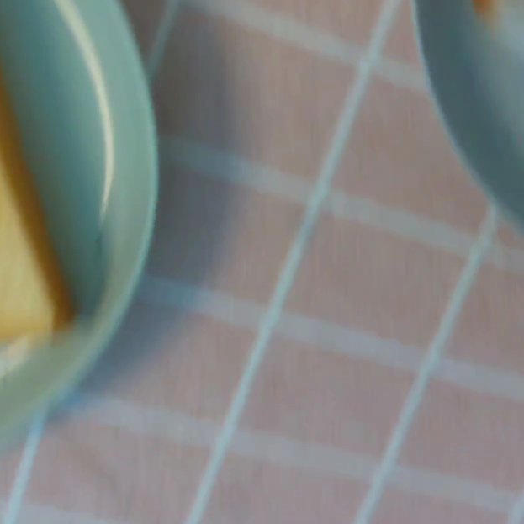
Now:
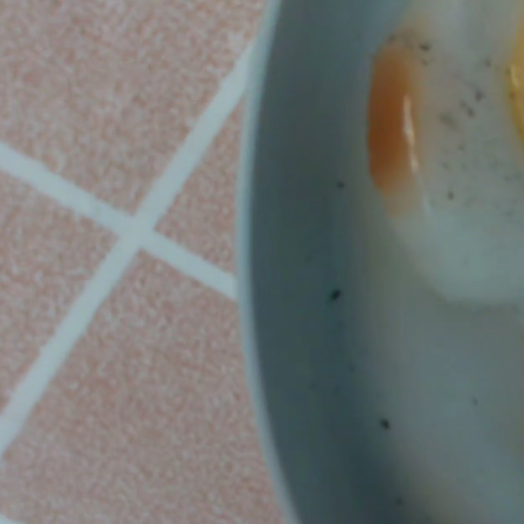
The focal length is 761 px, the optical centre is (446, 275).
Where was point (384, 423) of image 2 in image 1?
[512, 138]
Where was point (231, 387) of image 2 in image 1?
[430, 134]
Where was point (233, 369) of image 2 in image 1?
[429, 124]
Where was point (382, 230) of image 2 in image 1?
[490, 30]
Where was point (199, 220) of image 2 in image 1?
[398, 47]
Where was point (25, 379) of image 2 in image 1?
[335, 142]
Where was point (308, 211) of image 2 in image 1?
[451, 29]
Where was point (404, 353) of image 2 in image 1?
[515, 96]
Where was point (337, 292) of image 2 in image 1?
[474, 70]
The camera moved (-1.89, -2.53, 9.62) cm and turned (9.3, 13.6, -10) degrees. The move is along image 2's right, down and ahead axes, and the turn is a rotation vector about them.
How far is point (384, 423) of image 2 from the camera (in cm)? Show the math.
Same point in image 1: (512, 138)
Lens distortion: small
With the camera's turn undone = (512, 138) rotated by (-9.3, -13.6, 10) degrees = (343, 260)
Parallax in y = 260 - 423 = -163 px
Pixels from centre = 260 - 275 = -15 px
Depth = (focal length × move down - pixels from centre × move ahead) / parallax = (761 × (-2.53) - (-15) × 9.62) / (-163) = (-1925.33 - (-144.3)) / (-163) = -1781.03 / (-163) = 10.9 cm
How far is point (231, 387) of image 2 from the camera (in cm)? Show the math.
Same point in image 1: (430, 134)
Lens distortion: small
With the camera's turn undone = (430, 134) rotated by (-9.3, -13.6, 10) degrees = (262, 240)
Parallax in y = 240 - 387 = -147 px
Pixels from centre = 240 - 275 = -35 px
Depth = (focal length × move down - pixels from centre × move ahead) / parallax = (761 × (-2.53) - (-35) × 9.62) / (-147) = (-1925.33 - (-336.7)) / (-147) = -1588.63 / (-147) = 10.8 cm
